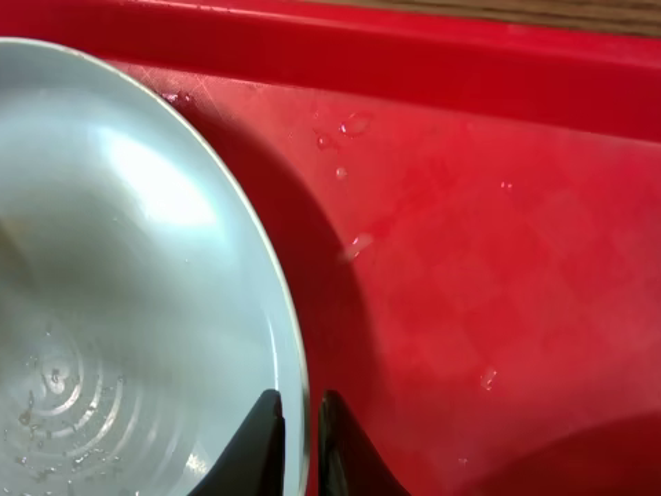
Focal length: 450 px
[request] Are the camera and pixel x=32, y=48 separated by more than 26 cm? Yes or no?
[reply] no
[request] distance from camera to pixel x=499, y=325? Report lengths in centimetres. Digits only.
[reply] 10.8
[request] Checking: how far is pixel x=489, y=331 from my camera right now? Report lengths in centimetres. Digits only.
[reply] 10.9
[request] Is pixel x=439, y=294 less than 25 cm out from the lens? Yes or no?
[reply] yes
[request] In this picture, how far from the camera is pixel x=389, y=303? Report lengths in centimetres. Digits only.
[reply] 11.3
